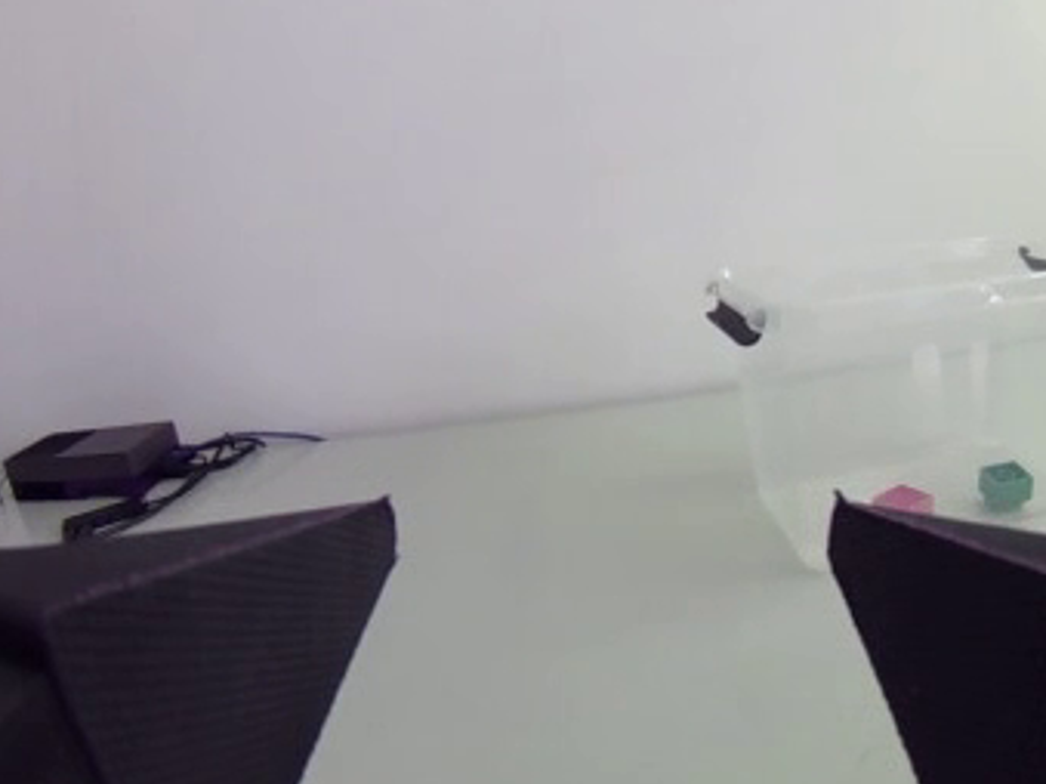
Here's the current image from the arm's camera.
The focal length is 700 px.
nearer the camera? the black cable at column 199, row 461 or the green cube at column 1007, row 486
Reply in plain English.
In the depth comparison of the black cable at column 199, row 461 and the green cube at column 1007, row 486, the closer one is the green cube.
